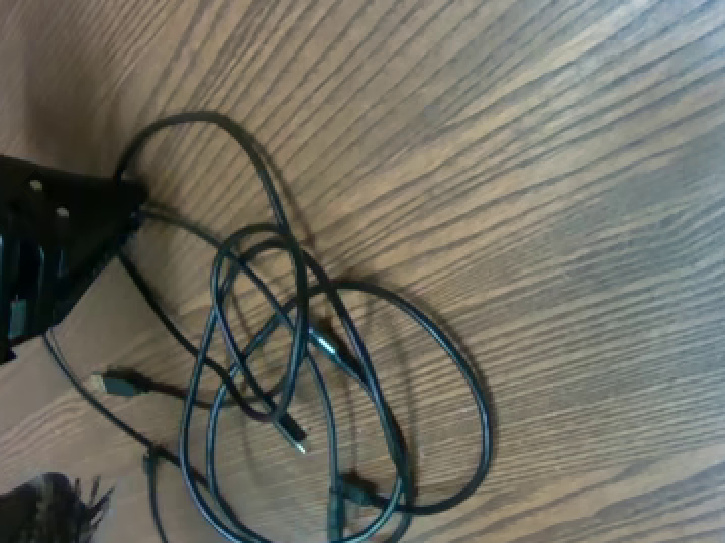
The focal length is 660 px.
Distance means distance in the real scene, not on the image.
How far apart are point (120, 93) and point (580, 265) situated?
26.6cm

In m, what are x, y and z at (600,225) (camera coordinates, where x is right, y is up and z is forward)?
(0.091, 0.018, 0.243)

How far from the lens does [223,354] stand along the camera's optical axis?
0.400 metres

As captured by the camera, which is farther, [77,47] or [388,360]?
[77,47]

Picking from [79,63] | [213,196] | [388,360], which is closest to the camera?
[388,360]

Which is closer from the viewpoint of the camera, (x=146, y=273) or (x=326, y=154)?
(x=326, y=154)

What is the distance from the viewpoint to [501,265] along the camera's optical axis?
10.73 inches

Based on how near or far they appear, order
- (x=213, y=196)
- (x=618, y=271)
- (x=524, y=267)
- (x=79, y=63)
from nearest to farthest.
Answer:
(x=618, y=271) → (x=524, y=267) → (x=213, y=196) → (x=79, y=63)

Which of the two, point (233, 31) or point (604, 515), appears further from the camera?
point (233, 31)

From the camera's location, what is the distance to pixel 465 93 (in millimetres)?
255

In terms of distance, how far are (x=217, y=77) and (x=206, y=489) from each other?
284 mm

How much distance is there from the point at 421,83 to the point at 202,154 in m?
0.137

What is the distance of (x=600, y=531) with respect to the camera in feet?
0.952

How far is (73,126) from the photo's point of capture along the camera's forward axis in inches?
15.91

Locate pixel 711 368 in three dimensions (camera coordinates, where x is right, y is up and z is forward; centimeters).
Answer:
(13.2, -3.7, 23.7)

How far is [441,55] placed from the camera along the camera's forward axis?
0.256 meters

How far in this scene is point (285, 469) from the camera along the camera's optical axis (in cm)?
40.5

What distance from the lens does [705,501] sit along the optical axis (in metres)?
0.256

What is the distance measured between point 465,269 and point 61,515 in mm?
213

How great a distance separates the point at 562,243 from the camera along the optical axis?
254mm

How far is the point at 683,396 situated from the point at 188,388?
302 millimetres

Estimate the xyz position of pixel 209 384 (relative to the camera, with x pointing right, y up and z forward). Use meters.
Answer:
(-0.095, -0.071, 0.419)

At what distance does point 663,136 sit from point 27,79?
1.219 feet
